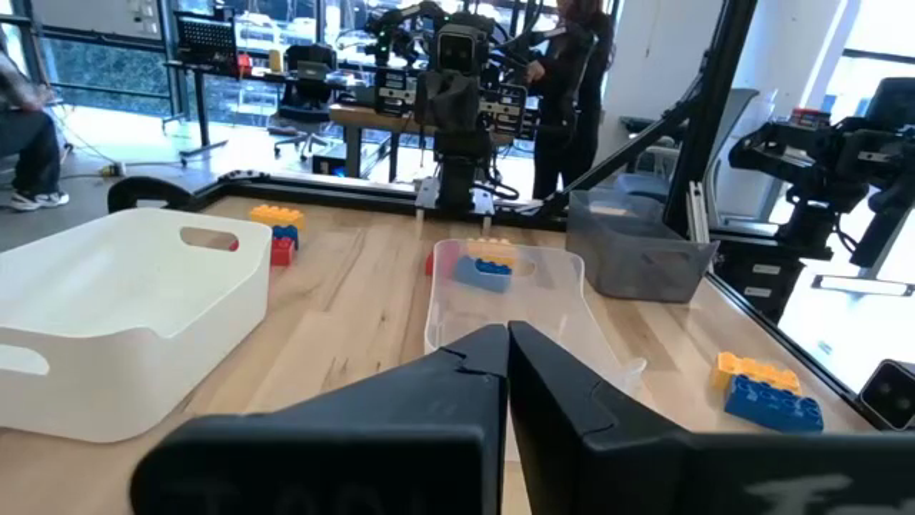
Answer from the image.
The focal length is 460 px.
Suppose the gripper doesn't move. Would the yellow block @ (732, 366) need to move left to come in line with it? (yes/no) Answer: yes
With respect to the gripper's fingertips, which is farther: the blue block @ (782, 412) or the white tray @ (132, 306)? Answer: the white tray
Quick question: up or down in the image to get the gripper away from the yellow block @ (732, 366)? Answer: up
